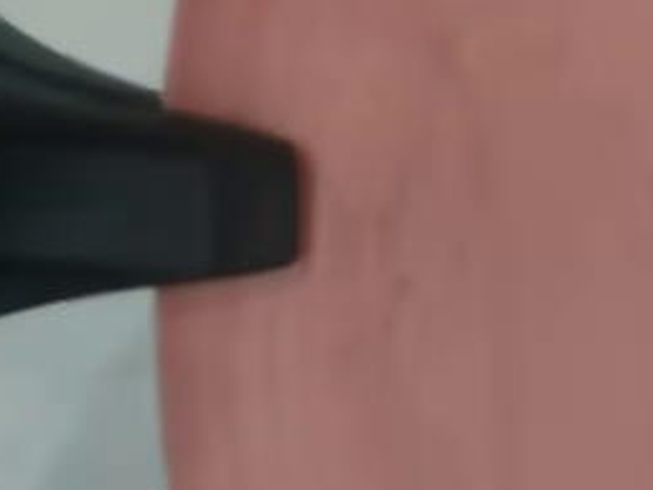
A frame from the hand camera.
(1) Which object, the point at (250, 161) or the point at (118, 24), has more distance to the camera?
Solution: The point at (118, 24)
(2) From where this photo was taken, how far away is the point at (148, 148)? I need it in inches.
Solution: About 10.2 in
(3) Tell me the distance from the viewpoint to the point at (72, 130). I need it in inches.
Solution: About 10.1 in
